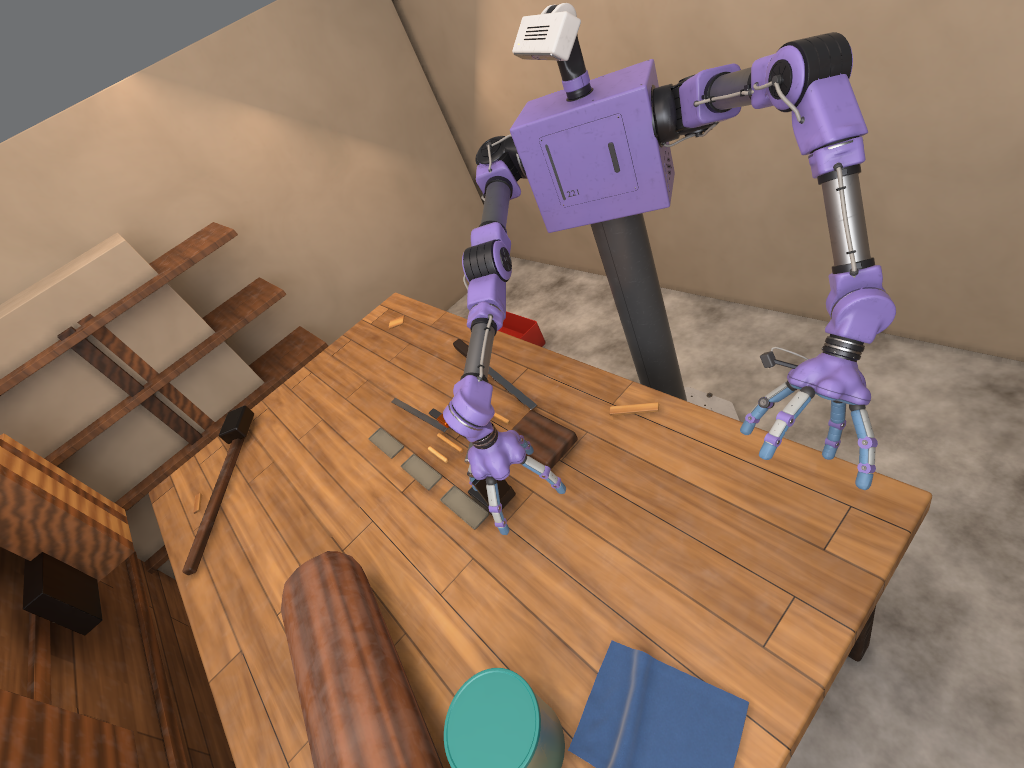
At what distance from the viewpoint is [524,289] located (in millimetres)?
3484

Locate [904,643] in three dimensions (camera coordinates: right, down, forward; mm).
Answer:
(1083, 716, 1432)

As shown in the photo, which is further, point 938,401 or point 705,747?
point 938,401

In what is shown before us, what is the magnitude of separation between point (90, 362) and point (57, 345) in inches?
4.95

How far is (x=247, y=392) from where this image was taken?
257.9 centimetres

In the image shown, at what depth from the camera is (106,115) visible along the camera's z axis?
7.337 ft

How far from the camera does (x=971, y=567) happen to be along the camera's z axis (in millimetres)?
1495

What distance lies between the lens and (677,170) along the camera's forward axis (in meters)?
2.319

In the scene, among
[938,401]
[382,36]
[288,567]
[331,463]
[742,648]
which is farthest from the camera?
[382,36]

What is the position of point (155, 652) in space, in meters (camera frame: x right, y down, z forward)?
(-1.334, 1.005, 1.943)

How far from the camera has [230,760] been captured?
6.002 feet

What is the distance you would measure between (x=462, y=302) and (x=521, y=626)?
2831 millimetres

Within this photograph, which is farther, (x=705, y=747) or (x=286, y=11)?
(x=286, y=11)

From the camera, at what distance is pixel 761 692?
2.817 feet

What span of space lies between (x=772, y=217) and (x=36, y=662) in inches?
114.19

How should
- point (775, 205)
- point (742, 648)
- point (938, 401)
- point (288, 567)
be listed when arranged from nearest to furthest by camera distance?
point (742, 648) < point (288, 567) < point (938, 401) < point (775, 205)

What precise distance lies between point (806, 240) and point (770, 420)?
2.462 ft

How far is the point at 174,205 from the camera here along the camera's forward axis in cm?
248.5

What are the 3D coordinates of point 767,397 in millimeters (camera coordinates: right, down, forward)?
(488, 26, 992)

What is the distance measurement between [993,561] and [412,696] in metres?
1.647

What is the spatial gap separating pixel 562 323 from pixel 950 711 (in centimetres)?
226.1

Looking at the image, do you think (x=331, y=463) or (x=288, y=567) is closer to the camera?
(x=288, y=567)

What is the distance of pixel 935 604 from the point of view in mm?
1467
